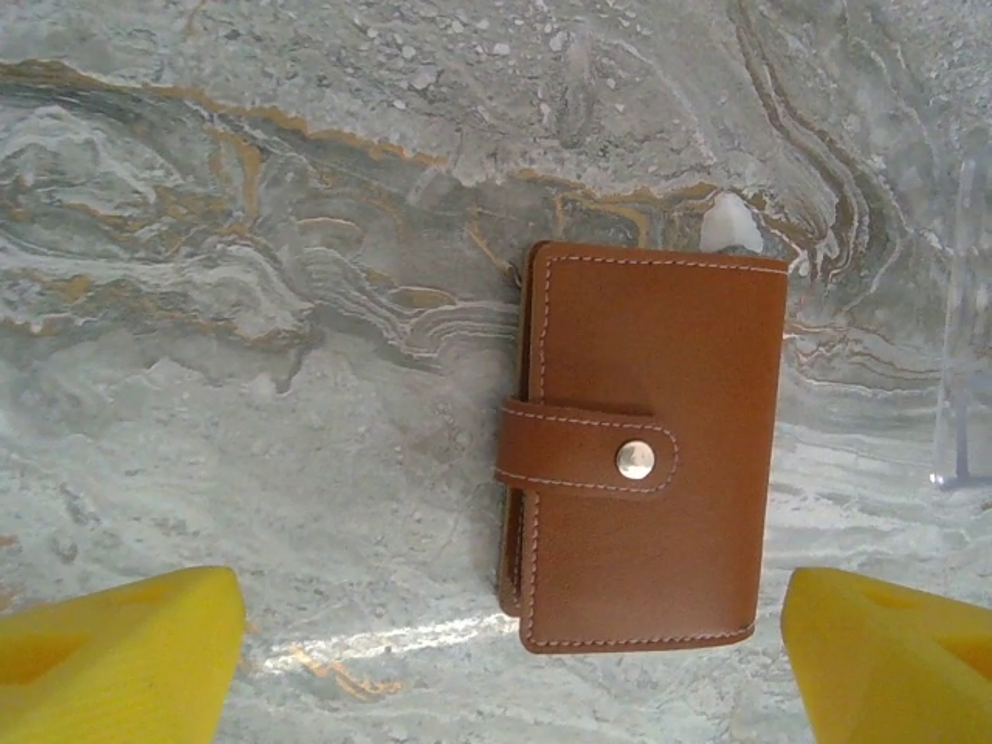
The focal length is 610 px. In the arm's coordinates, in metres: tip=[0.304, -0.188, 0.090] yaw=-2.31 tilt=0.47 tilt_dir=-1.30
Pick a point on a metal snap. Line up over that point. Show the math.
Metal snap: pixel (634, 459)
Where the gripper would land: (439, 488)
Error right in the image ~ 0.044 m
Error up in the image ~ 0.010 m
Image right, in the arm's axes = (cos(yaw), sin(yaw)) = (cos(-2.31), sin(-2.31)) = (-0.674, -0.739)
Image up, in the arm's axes = (-sin(yaw), cos(yaw)) = (0.739, -0.674)
Move = error right * image right + error up * image up = 0.044 * (-0.674, -0.739) + 0.010 * (0.739, -0.674) = (-0.022, -0.039) m
New position = tip + move = (0.304, -0.188) + (-0.022, -0.039) = (0.282, -0.227) m
Distance to move = sqrt((-0.022)**2 + (-0.039)**2) = 0.045 m
Lined up before the move (within 0.02 m)? 0.045 >= 0.02, so no
